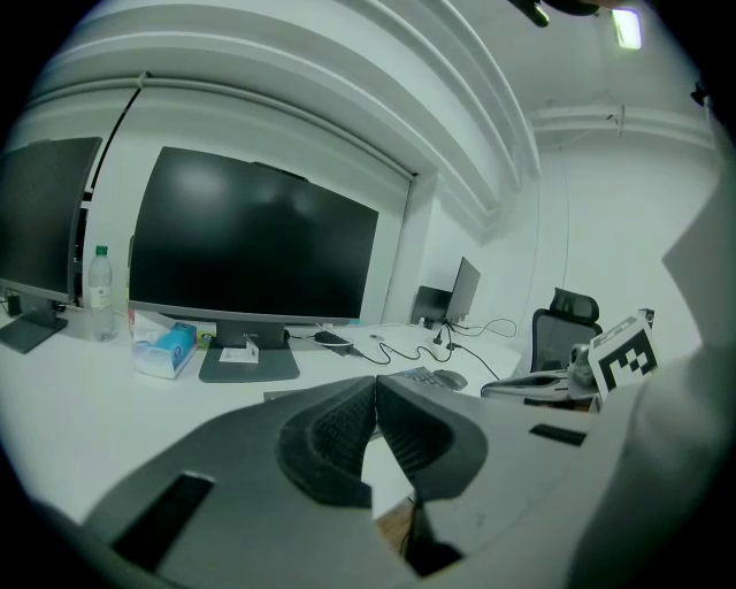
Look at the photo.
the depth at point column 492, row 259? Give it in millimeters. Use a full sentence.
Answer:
Point column 492, row 259 sits 1551 millimeters from the camera.
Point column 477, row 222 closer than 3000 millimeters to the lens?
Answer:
yep
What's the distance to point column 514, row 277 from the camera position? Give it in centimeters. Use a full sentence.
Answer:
In this image, the depth of point column 514, row 277 is roughly 140 centimeters.
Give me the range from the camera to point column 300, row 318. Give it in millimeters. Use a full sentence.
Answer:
In this image, the depth of point column 300, row 318 is roughly 381 millimeters.
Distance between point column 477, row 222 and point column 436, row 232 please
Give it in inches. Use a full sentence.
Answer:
Measured point to point, point column 477, row 222 and point column 436, row 232 are 31 inches apart.
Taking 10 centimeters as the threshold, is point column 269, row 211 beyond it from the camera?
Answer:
yep
